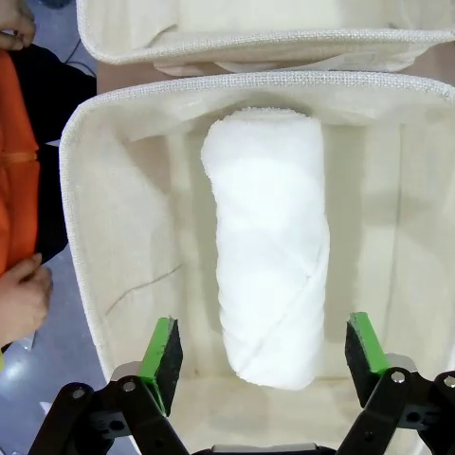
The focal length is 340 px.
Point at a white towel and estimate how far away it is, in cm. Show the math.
Pixel: (268, 245)
Opposite edges: (217, 253), (329, 245)
Size in pixels = sqrt((329 - 217)**2 + (253 - 245)**2) = 112 px
Physical size ~ 7.8 cm
Depth = focal length * physical size / size in pixels = 340 * 7.8 / 112 = 23.7 cm
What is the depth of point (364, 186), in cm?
27.5
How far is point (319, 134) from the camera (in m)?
0.214
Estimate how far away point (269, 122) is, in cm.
19.4
